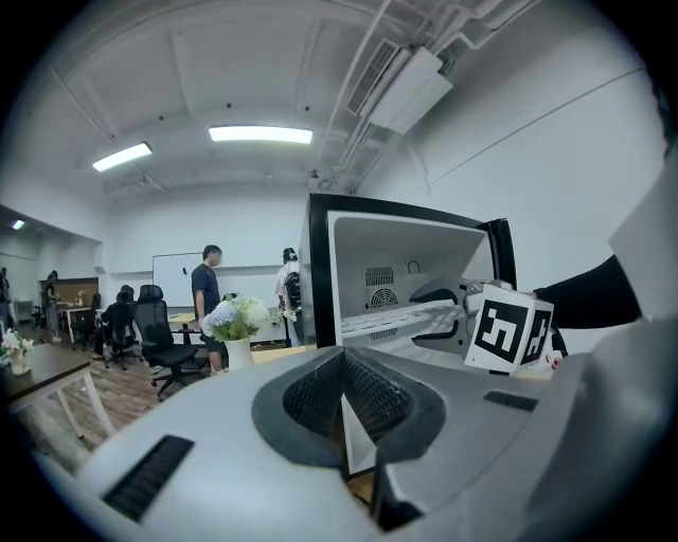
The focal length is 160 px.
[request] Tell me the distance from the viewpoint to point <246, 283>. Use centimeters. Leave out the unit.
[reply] 262.0
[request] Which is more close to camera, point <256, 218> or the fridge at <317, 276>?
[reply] fridge at <317, 276>
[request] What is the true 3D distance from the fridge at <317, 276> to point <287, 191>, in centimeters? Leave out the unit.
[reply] 328.4
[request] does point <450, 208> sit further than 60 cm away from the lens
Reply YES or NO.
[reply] YES
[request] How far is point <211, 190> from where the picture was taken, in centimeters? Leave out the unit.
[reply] 235.7
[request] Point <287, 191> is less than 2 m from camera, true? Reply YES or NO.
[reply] NO
